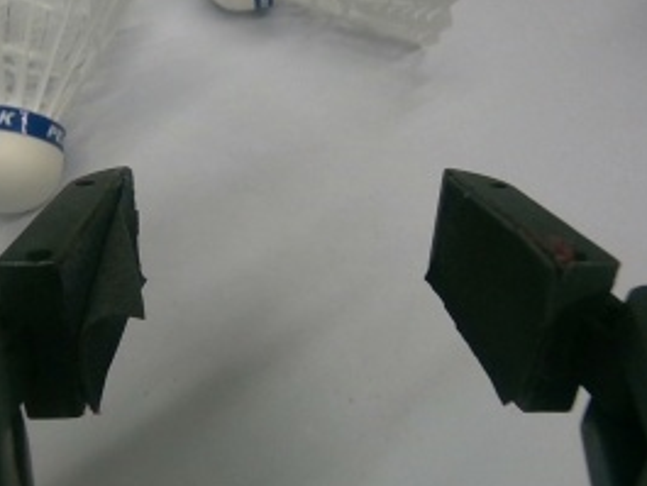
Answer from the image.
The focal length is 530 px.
real distance the spot at pixel (225, 367) to the spot at pixel (330, 289): 3.7 cm
real distance the spot at pixel (631, 216) to the spot at pixel (274, 484): 15.2 cm
real distance the spot at pixel (291, 233) to the spot at pixel (494, 475): 8.4 cm
the spot at pixel (330, 289) depth: 15.1 cm
